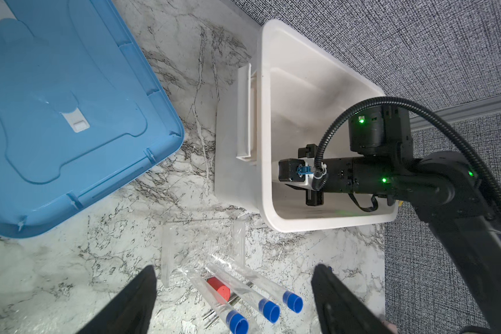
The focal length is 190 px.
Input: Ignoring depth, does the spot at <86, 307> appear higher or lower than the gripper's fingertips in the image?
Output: In the image, the spot at <86, 307> appears lower than the gripper's fingertips.
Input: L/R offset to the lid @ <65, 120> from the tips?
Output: Maybe 0.213 meters to the left.
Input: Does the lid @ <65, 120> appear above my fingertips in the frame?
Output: Yes.
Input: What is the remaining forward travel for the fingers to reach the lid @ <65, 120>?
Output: The lid @ <65, 120>: 0.187 meters.
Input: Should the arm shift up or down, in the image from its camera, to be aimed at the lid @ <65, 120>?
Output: It's up.
